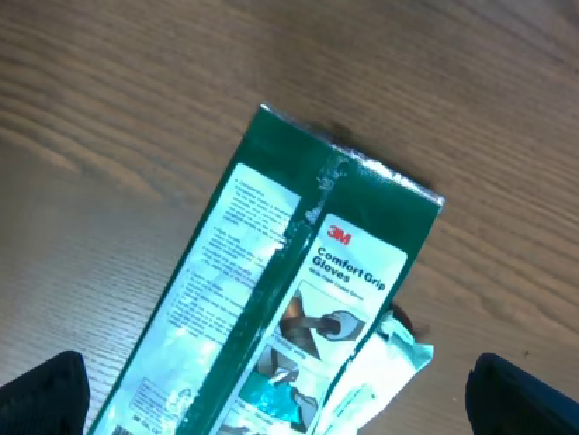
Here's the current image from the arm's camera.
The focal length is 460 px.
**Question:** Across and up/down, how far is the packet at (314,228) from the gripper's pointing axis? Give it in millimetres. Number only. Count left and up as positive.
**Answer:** -26, -66

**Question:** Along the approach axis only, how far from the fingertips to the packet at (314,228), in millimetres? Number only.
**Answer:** 194

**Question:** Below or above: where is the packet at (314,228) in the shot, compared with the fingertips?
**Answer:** above

